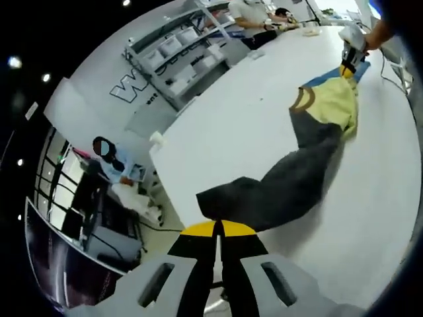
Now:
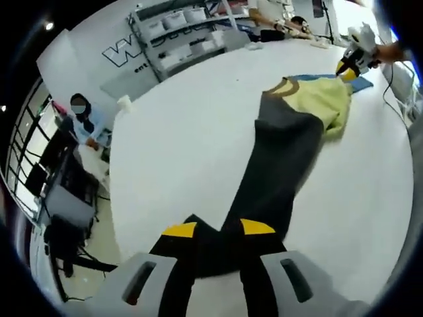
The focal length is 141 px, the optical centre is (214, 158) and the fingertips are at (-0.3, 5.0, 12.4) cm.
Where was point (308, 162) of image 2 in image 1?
[334, 167]
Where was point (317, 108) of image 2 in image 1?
[334, 115]
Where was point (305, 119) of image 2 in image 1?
[327, 128]
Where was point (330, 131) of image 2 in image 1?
[347, 132]
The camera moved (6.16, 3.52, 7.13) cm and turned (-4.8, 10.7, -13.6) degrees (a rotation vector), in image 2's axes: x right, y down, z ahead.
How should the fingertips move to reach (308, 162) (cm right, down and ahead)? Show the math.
Match in image 1: (334, 167)
Lens distortion: too large to triangulate
Depth by eye ≈ 15.2 cm
Right of the camera ≈ 12.1 cm
Down from the camera ≈ 0.5 cm
Offset = (right, down, depth) - fingertips = (12.1, 0.5, 15.2) - (-0.3, 5.0, 12.4) = (12.4, -4.5, 2.8) cm
Between the fingers? no
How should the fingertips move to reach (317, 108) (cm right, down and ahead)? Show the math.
Match in image 1: (334, 115)
Lens distortion: too large to triangulate
Depth by eye ≈ 18.2 cm
Right of the camera ≈ 17.7 cm
Down from the camera ≈ -8.5 cm
Offset = (right, down, depth) - fingertips = (17.7, -8.5, 18.2) - (-0.3, 5.0, 12.4) = (18.0, -13.5, 5.8) cm
Between the fingers? no
